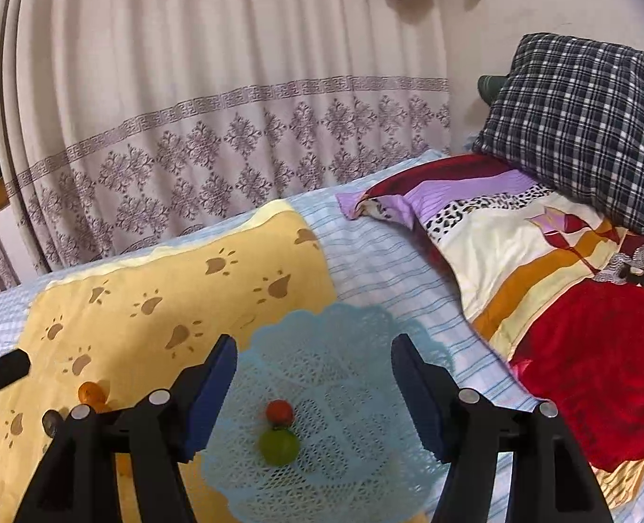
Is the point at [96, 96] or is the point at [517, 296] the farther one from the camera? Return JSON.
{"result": "point at [96, 96]"}

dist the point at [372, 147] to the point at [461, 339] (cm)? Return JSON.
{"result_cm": 81.9}

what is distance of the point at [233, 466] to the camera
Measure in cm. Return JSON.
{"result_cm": 18.5}

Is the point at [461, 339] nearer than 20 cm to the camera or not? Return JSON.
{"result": false}

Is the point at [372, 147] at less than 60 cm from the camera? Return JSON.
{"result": false}

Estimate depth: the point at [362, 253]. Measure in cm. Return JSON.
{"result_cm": 45.8}

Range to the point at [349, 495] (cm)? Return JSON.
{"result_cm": 16.9}

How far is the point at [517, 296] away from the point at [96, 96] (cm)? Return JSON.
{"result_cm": 103.7}

